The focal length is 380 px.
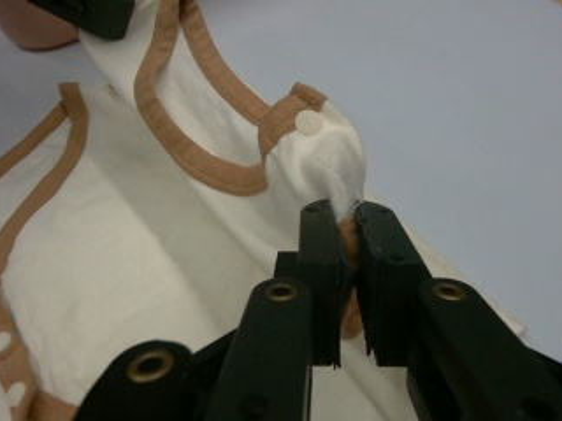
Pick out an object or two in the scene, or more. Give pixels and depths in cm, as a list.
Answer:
- bodysuit (143, 237): 20.5 cm
- white snap (309, 123): 10.8 cm

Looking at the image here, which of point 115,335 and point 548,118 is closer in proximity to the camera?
point 115,335

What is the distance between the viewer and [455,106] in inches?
10.00

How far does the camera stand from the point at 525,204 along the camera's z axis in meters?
0.20

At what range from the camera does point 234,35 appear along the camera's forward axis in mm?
315

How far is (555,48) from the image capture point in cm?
28.9

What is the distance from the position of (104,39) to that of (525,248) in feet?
0.77

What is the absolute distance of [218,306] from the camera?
0.18m

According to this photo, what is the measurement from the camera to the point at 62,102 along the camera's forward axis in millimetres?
270

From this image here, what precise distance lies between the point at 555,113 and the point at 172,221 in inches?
10.23

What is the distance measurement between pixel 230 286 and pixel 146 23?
5.17 inches

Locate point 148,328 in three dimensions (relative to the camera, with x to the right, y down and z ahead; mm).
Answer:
(-59, 53, 176)

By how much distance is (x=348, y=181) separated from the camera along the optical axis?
0.11 meters

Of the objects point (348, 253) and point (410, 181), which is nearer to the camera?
point (348, 253)

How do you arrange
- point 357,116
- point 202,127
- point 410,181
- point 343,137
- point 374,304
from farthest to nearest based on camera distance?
point 357,116 > point 410,181 > point 202,127 > point 343,137 > point 374,304

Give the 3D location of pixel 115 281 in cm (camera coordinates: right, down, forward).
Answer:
(-8.0, 3.5, 19.1)

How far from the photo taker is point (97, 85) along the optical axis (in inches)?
11.09

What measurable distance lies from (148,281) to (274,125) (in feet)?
0.37
